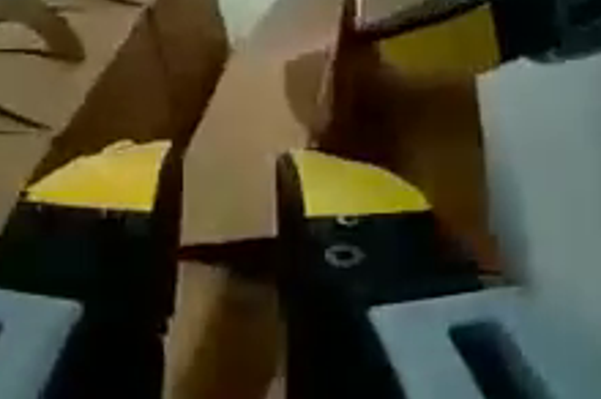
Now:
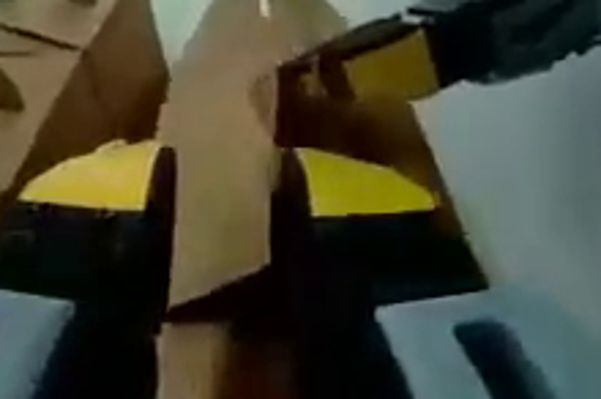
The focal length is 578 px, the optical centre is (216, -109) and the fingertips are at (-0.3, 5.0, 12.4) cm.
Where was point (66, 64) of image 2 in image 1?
[130, 19]
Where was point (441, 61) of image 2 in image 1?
[504, 35]
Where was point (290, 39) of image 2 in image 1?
[361, 11]
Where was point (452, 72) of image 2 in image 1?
[513, 48]
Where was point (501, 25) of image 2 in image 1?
[563, 3]
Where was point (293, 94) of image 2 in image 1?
[357, 65]
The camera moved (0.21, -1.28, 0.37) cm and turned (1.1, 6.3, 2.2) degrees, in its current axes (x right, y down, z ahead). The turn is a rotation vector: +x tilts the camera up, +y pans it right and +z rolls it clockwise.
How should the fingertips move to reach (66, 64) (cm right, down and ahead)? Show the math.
Same point in image 1: (130, 19)
Lens distortion: too large to triangulate
Depth by eye ≈ 26.0 cm
Right of the camera ≈ -7.1 cm
Down from the camera ≈ 8.2 cm
From the fingertips = (right, down, depth) − fingertips = (-7.1, 8.2, 26.0) − (-0.3, 5.0, 12.4) = (-6.8, 3.2, 13.6) cm
Between the fingers? no
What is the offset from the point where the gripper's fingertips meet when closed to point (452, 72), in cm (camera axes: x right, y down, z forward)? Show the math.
Same point in image 1: (513, 48)
Lens distortion: too large to triangulate
Depth by eye ≈ 15.5 cm
Right of the camera ≈ 7.0 cm
Down from the camera ≈ 5.4 cm
From the fingertips = (right, down, depth) − fingertips = (7.0, 5.4, 15.5) − (-0.3, 5.0, 12.4) = (7.3, 0.4, 3.1) cm
Between the fingers? no
